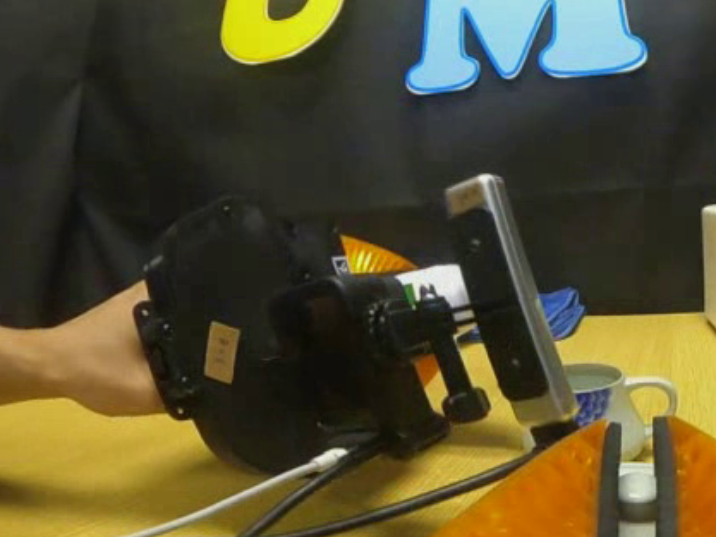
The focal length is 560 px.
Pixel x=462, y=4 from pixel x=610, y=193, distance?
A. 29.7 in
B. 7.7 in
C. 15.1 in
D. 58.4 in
C
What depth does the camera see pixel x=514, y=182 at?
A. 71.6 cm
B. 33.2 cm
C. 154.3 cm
A
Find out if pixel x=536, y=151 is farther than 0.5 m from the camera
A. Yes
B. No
A
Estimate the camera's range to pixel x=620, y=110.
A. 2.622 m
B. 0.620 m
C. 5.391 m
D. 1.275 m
B
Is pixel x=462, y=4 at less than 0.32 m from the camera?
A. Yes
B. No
B
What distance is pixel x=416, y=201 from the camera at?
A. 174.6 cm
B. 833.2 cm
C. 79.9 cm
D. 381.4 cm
C
